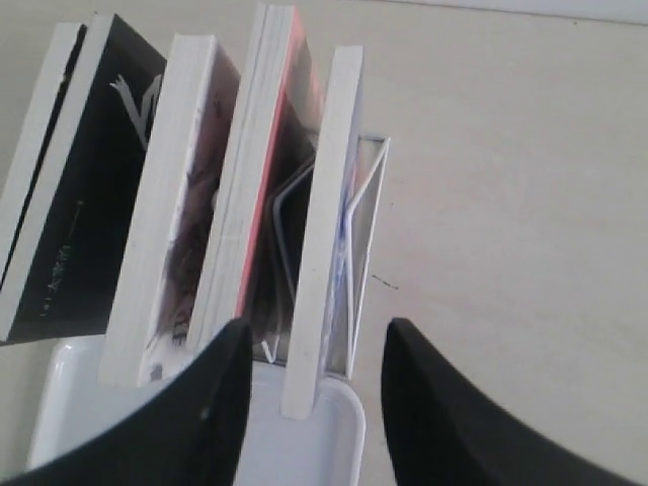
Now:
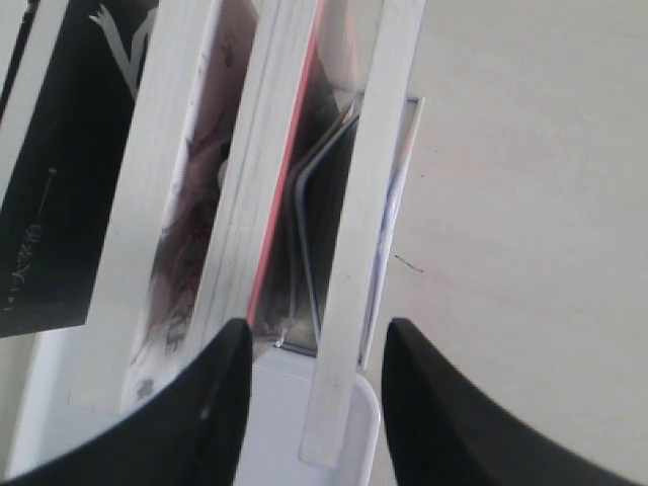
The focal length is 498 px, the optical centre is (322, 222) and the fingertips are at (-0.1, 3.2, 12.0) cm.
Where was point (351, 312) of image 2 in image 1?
[316, 297]
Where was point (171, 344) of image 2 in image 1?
[176, 339]
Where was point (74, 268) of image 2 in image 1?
[95, 284]
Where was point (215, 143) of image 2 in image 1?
[208, 177]
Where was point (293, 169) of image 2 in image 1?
[271, 194]
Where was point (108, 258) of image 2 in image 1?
[127, 266]
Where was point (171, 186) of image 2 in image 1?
[176, 208]
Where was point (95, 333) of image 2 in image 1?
[117, 324]
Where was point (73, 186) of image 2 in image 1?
[95, 216]
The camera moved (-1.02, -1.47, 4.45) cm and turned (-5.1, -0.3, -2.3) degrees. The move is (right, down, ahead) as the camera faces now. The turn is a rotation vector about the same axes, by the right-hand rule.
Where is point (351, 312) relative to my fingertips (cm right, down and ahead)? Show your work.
In image 1: (316, 297)
Lens distortion: small
Without the rotation = (316, 297) rotated by (5.1, 0.3, 2.3) degrees = (317, 252)
Parallax in y = 252 - 312 = -60 px
Pixels from centre = 252 - 222 = 30 px
Depth = (focal length * move down - pixels from centre * move ahead) / parallax = (498 * (-1.47) - 30 * 4.45) / (-60) = (-732.06 - 133.5) / (-60) = -865.56 / (-60) = 14.4 cm
Right of the camera = (x - centre x) * depth / focal length = (351 - 322) * 14.4 / 498 = 0.8 cm
Down from the camera = (y - centre y) * depth / focal length = (312 - 222) * 14.4 / 498 = 2.6 cm
From the fingertips = (right, down, depth) - fingertips = (0.8, 2.6, 14.4) - (-0.1, 3.2, 12.0) = (0.9, -0.6, 2.4) cm
Between the fingers? no
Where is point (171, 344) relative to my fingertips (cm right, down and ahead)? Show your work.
In image 1: (176, 339)
Lens distortion: small
Without the rotation = (176, 339) rotated by (5.1, 0.3, 2.3) degrees = (178, 287)
Parallax in y = 287 - 344 = -57 px
Pixels from centre = 287 - 222 = 65 px
Depth = (focal length * move down - pixels from centre * move ahead) / parallax = (498 * (-1.47) - 65 * 4.45) / (-57) = (-732.06 - 289.25) / (-57) = -1021.31 / (-57) = 17.9 cm
Right of the camera = (x - centre x) * depth / focal length = (171 - 322) * 17.9 / 498 = -5.4 cm
Down from the camera = (y - centre y) * depth / focal length = (344 - 222) * 17.9 / 498 = 4.4 cm
From the fingertips = (right, down, depth) - fingertips = (-5.4, 4.4, 17.9) - (-0.1, 3.2, 12.0) = (-5.3, 1.2, 5.9) cm
Between the fingers? no
